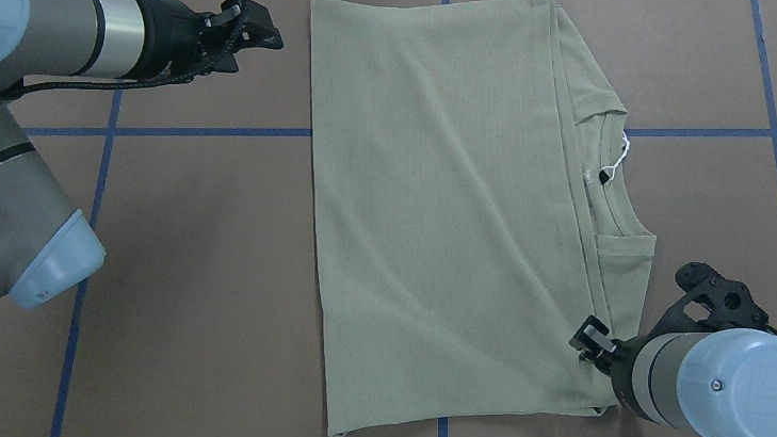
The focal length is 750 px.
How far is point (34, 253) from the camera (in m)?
0.553
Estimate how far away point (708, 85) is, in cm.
92.8
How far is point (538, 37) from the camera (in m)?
0.934
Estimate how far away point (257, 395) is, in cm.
78.9
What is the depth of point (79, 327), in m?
0.811
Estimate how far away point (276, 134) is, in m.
0.894
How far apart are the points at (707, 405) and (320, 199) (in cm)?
53.1
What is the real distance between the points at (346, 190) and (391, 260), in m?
0.100
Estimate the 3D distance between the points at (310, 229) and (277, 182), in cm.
7.1
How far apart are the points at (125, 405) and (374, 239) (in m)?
0.314
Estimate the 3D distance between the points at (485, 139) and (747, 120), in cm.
32.1
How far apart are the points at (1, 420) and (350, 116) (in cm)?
49.1
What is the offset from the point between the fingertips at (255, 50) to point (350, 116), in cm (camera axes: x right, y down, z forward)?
7.9, 5.1, 12.2
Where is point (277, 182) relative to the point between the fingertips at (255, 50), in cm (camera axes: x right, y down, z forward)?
-0.3, 13.1, 10.5
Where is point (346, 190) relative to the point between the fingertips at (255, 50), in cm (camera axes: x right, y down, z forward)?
8.1, 14.0, 8.7
